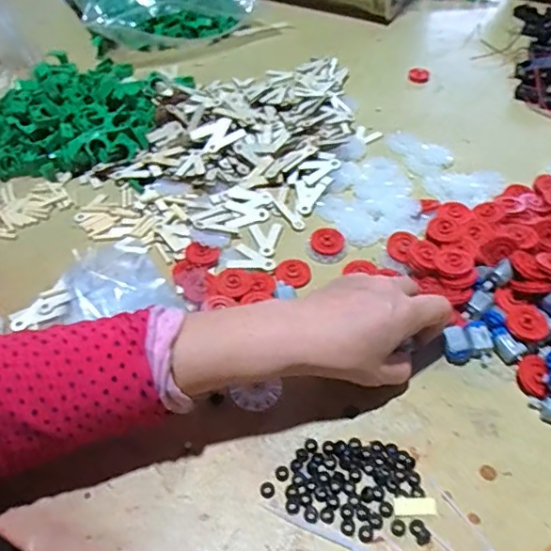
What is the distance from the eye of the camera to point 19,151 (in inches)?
22.23

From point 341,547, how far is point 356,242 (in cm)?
27.1

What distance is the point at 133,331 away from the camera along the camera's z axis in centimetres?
32.2

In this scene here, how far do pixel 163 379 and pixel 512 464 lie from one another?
0.253m

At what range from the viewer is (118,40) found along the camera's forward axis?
73.4 cm

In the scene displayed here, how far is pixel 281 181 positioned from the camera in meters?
0.562

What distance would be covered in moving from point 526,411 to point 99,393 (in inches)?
12.19

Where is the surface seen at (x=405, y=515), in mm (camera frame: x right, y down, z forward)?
(86, 159, 345)

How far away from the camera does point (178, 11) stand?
72.6 centimetres

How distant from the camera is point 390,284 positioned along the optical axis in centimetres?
37.5

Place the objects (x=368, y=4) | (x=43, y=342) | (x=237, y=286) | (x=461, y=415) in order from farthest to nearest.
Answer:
(x=368, y=4), (x=237, y=286), (x=461, y=415), (x=43, y=342)

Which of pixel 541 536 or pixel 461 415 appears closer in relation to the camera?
pixel 541 536

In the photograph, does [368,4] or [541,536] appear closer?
[541,536]

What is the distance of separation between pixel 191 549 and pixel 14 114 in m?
0.476

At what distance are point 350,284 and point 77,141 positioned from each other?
1.187ft

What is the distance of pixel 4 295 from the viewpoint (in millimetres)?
473

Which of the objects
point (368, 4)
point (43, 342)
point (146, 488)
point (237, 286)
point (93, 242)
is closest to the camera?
point (43, 342)

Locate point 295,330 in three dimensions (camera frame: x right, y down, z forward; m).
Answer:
(0.013, 0.036, 0.341)

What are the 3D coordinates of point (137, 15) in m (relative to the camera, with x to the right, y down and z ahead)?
(-0.182, -0.343, 0.690)

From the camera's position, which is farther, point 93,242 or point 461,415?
point 93,242

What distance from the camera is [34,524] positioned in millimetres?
341

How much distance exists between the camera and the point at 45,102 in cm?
56.0

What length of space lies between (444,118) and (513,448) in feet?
1.401
